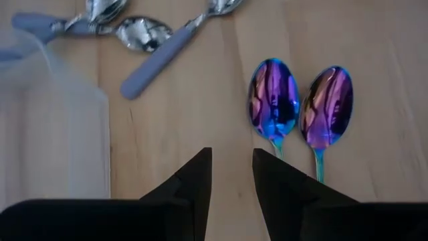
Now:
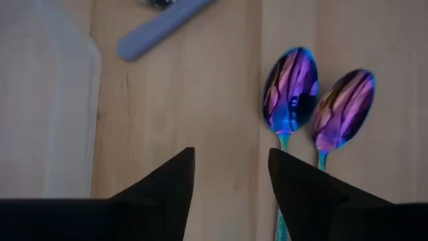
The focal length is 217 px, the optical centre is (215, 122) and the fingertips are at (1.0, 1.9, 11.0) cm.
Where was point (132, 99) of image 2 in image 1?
[137, 130]
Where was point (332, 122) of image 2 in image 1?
[317, 119]
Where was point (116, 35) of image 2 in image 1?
[120, 78]
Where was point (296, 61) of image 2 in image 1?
[269, 71]
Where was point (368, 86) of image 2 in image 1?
[342, 81]
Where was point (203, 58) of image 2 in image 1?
[192, 85]
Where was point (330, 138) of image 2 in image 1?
[319, 136]
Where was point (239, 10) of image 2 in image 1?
[217, 39]
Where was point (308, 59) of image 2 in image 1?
[279, 66]
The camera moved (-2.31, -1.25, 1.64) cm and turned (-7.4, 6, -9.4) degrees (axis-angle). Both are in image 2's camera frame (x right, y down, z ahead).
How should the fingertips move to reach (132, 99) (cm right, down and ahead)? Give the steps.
Match in image 1: (137, 130)
Lens distortion: small
With the camera's turn undone = (137, 130) rotated by (7.4, -6, 9.4) degrees = (112, 86)
Disparity in x = 112 - 132 = -20 px
Pixels from centre = 112 - 215 = -103 px
Depth = (focal length * move right - pixels from centre * move ahead) / disparity = (217 * (-2.31) - (-103) * 1.64) / (-20) = (-501.27 - (-168.92)) / (-20) = -332.35 / (-20) = 16.6 cm
Right of the camera = (x - centre x) * depth / focal length = (132 - 215) * 16.6 / 217 = -6.3 cm
Down from the camera = (y - centre y) * depth / focal length = (99 - 122) * 16.6 / 217 = -1.8 cm
From the fingertips = (right, down, depth) - fingertips = (-6.3, -1.8, 16.6) - (1.0, 1.9, 11.0) = (-7.3, -3.7, 5.6) cm
Is that point where the fingertips would close? no
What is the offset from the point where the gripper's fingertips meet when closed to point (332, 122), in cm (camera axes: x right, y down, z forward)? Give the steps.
Match in image 1: (317, 119)
Lens distortion: small
With the camera's turn undone = (317, 119) rotated by (7.4, -6, 9.4) degrees = (292, 106)
Disparity in x = 292 - 332 = -40 px
Pixels from centre = 292 - 215 = 77 px
Depth = (focal length * move right - pixels from centre * move ahead) / disparity = (217 * (-2.31) - 77 * 1.64) / (-40) = (-501.27 - 126.28) / (-40) = -627.55 / (-40) = 15.7 cm
Right of the camera = (x - centre x) * depth / focal length = (332 - 215) * 15.7 / 217 = 8.5 cm
Down from the camera = (y - centre y) * depth / focal length = (122 - 122) * 15.7 / 217 = 0.0 cm
From the fingertips = (right, down, depth) - fingertips = (8.5, 0.0, 15.7) - (1.0, 1.9, 11.0) = (7.5, -1.9, 4.7) cm
Is that point where the fingertips would close? no
